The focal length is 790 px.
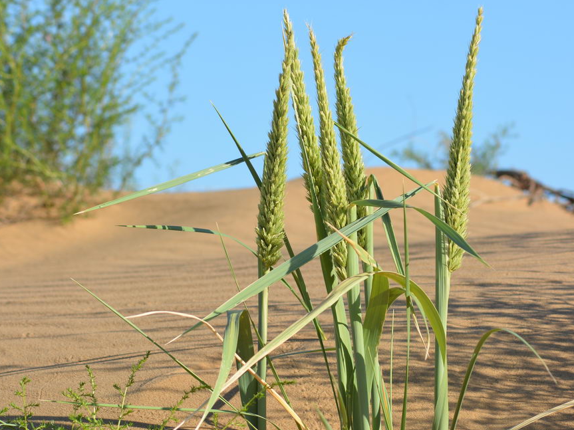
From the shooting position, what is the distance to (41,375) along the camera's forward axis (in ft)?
9.62

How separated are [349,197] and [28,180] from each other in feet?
24.2

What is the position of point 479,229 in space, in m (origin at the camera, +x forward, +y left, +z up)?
(7.79, -1.91, -0.15)

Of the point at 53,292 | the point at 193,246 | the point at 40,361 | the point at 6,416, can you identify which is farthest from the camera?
the point at 193,246

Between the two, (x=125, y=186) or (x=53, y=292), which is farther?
(x=125, y=186)

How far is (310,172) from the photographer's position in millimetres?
1725

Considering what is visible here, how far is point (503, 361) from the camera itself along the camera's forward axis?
2.76m

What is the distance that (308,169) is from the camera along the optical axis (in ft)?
5.63

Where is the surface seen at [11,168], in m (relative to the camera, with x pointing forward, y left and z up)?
(8.23, 2.85, 0.48)

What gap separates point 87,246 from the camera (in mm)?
8022

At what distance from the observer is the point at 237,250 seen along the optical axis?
6460 millimetres

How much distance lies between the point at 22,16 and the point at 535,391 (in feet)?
23.5

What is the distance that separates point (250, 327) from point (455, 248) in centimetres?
56

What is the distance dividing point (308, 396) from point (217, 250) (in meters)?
4.36

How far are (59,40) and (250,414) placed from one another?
7.18m

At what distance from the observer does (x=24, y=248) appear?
8.05m

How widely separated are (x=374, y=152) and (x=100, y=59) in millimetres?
7313

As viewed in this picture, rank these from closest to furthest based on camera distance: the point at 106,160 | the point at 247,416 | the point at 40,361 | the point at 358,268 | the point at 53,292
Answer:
1. the point at 358,268
2. the point at 247,416
3. the point at 40,361
4. the point at 53,292
5. the point at 106,160

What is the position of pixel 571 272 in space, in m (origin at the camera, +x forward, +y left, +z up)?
(3.91, -1.43, -0.29)

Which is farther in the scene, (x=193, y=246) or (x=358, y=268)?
(x=193, y=246)

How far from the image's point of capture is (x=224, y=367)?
139 cm

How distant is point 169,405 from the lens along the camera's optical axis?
257cm

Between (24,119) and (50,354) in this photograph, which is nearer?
(50,354)
